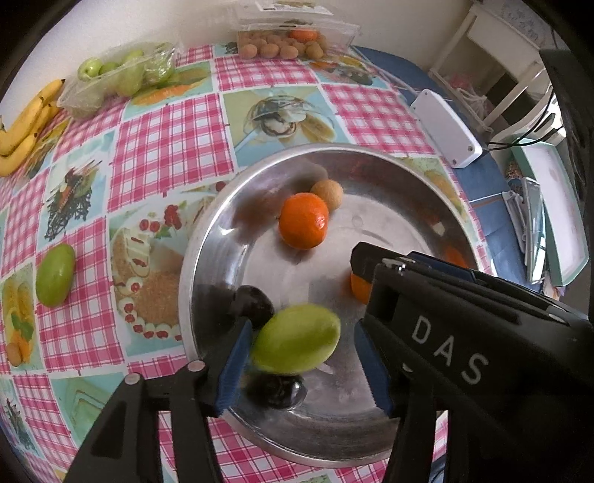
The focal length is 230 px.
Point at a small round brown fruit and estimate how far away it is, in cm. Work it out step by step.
Location: (329, 190)
Edge pixels: (318, 181), (341, 203)
Apparent size = √((341 − 318)² + (203 − 181)²) = 32 px
True size ≈ 2.3 cm
Distance = focal length × true size ÷ apparent size = 230 × 2.3 ÷ 32 = 16.5 cm
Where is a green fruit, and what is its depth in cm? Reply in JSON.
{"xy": [302, 336], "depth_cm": 11.6}
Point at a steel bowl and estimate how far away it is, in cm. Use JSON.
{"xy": [392, 208], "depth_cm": 18.6}
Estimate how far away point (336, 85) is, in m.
0.227
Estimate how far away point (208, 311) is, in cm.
12.4
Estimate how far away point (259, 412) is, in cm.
11.5
